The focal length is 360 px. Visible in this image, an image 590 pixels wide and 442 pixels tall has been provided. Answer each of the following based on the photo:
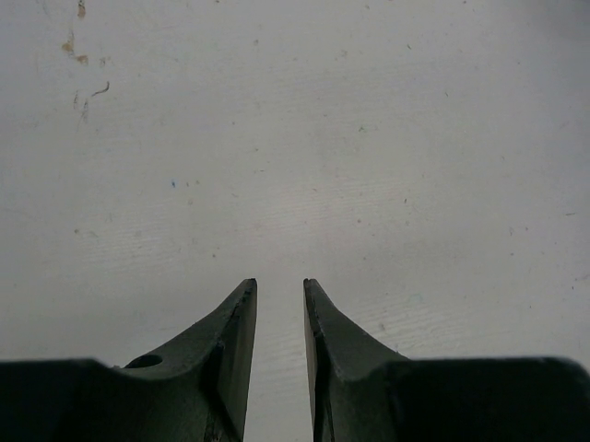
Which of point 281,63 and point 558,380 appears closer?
point 558,380

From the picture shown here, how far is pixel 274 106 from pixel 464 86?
0.562ft

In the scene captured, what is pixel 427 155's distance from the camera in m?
0.31

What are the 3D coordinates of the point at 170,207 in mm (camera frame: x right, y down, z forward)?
(-100, -12, 273)

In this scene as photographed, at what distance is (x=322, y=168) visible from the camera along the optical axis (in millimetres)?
293

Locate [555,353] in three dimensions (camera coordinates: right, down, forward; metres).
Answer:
(0.222, 0.113, 0.311)

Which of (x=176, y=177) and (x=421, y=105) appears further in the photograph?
(x=421, y=105)

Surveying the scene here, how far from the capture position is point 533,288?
31.2 cm

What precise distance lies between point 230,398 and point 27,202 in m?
0.26

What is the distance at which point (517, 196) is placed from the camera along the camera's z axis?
0.32 m

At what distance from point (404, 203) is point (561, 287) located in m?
0.16

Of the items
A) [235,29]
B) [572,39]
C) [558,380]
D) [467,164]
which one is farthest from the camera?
[572,39]

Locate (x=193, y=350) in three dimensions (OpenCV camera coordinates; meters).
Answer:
(-0.024, 0.028, 0.078)

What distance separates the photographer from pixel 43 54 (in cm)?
26.9

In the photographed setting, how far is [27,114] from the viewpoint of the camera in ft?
0.87

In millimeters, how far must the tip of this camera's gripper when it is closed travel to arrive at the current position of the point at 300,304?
139

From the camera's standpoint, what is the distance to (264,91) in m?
0.29

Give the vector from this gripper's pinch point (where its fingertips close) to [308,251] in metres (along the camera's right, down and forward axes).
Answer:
(0.014, -0.002, 0.138)

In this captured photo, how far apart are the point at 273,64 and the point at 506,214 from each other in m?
0.24

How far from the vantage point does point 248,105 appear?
28.8cm

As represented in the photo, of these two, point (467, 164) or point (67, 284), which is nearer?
point (67, 284)

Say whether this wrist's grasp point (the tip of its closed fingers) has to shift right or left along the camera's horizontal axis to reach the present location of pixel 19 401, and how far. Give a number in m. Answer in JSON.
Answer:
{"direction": "left", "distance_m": 0.016}

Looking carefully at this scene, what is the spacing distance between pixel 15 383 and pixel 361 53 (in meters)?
0.33

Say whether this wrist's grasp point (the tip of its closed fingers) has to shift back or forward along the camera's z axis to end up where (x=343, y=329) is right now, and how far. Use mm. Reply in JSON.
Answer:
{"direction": "back", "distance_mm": 57}

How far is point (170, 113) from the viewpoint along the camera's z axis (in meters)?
0.28

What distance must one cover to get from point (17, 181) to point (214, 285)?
162mm

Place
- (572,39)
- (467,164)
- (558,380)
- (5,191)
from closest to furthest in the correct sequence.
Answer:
1. (558,380)
2. (5,191)
3. (467,164)
4. (572,39)
